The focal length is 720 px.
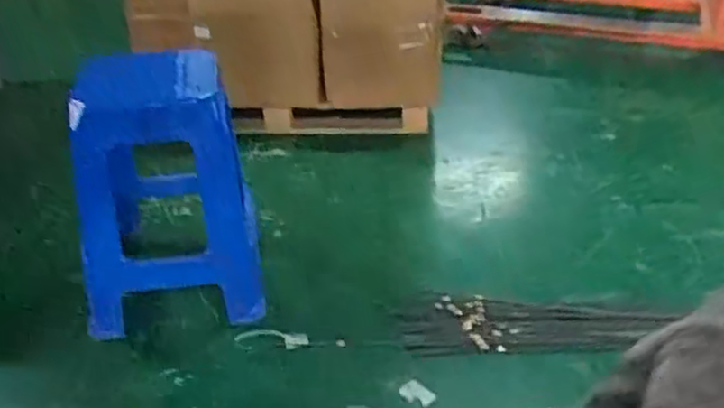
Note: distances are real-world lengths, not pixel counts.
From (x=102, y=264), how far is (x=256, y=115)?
2.926ft

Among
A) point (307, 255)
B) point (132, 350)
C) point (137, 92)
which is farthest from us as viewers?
point (307, 255)

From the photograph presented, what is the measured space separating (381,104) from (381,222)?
0.60 metres

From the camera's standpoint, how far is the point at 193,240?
82.75 inches

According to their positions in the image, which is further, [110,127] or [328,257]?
[328,257]

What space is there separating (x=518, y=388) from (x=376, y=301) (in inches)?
16.27

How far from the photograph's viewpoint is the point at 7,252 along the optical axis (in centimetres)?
171.6

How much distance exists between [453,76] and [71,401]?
6.166 ft

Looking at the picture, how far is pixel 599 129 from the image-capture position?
245.9 centimetres

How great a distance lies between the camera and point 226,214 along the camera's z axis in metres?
1.68

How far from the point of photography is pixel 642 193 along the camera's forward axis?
2.07 meters

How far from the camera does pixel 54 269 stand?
1.74 metres

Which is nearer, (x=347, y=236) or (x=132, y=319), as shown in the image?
(x=132, y=319)

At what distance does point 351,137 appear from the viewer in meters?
2.43

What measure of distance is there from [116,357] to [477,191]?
1133mm

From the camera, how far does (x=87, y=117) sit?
142.2 centimetres

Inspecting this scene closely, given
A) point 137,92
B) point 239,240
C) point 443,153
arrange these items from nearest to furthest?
point 137,92, point 239,240, point 443,153

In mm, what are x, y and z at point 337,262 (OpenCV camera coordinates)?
(-67, 159, 1956)

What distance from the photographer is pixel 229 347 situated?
1614 mm

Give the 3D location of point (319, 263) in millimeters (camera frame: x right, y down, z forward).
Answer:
(-115, 160, 1939)

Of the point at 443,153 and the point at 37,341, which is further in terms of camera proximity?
the point at 443,153

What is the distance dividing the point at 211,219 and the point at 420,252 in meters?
0.64

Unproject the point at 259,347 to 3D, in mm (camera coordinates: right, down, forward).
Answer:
(-231, 321, 1609)
